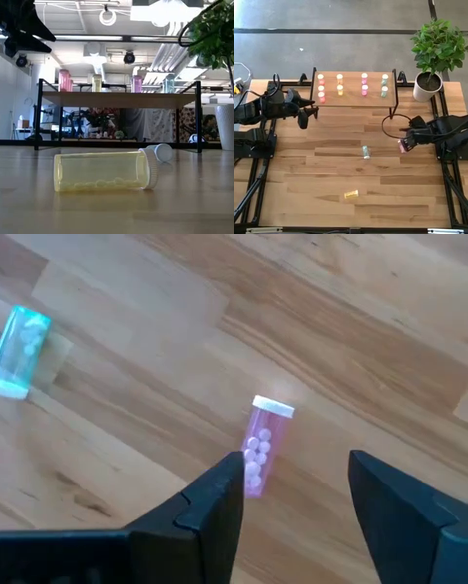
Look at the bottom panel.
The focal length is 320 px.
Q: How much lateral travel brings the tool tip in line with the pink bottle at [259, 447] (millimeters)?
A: 19mm left
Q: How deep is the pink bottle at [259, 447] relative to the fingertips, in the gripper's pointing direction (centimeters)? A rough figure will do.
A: 10cm
